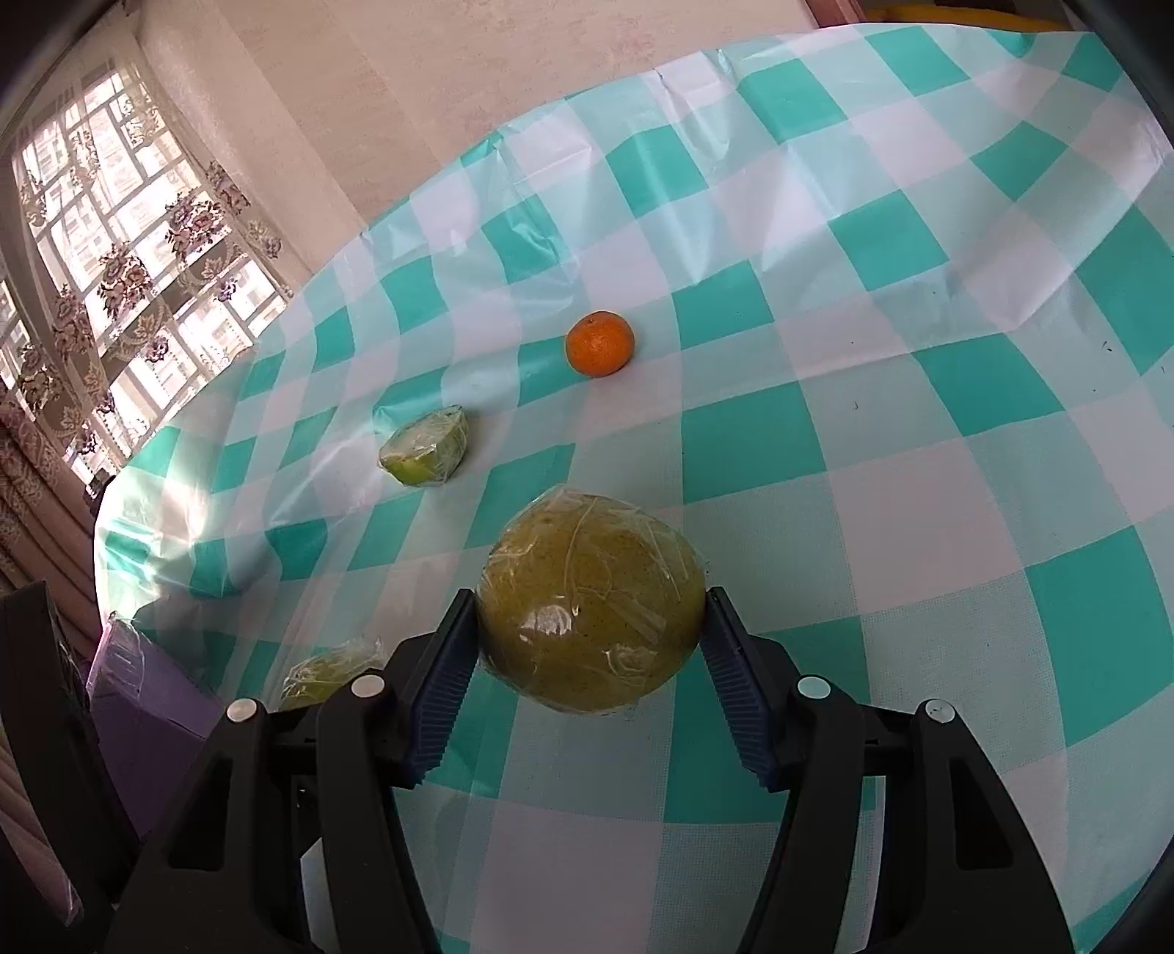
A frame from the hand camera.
Prompt: Towing the orange seen at (601, 343) and the yellow-green fruit seen at (588, 591) away from the lens together, is the orange seen at (601, 343) the trailing one?
A: no B: yes
Response: A

Prompt: If a photographer sorted just the orange seen at (601, 343) and the yellow-green fruit seen at (588, 591) into near and far layers, would the orange seen at (601, 343) go in the foreground or the background?
A: the background B: the foreground
Response: A

Prompt: With y growing downward, would a filter keeping objects whose y is greater than the y of the yellow-green fruit seen at (588, 591) keep the orange seen at (601, 343)?
A: yes B: no
Response: B

